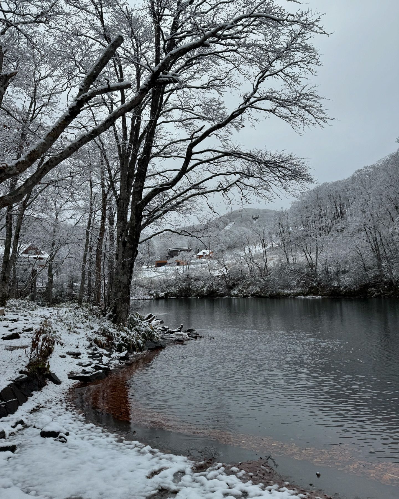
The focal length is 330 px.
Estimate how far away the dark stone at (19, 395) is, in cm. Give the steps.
Edges: (10, 383), (24, 402)
Real size ≈ 39.2 cm
Apparent size = √((24 - 10)² + (402 - 383)²) = 24 px
Depth = focal length × real size / apparent size = 330 × 39.2 / 24 = 539.0 cm
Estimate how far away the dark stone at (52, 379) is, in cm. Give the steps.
Edges: (47, 372), (59, 384)
Real size ≈ 36.2 cm
Apparent size = √((59 - 47)² + (384 - 372)²) = 17 px
Depth = focal length × real size / apparent size = 330 × 36.2 / 17 = 702.7 cm
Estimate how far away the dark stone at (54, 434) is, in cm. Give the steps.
Edges: (39, 433), (68, 434)
Real size ≈ 38.6 cm
Apparent size = √((68 - 39)² + (434 - 433)²) = 29 px
Depth = focal length × real size / apparent size = 330 × 38.6 / 29 = 439.2 cm
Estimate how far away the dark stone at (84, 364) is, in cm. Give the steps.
Edges: (76, 364), (91, 364)
Real size ≈ 38.1 cm
Apparent size = 91 - 76 = 15 px
Depth = focal length × real size / apparent size = 330 × 38.1 / 15 = 838.2 cm
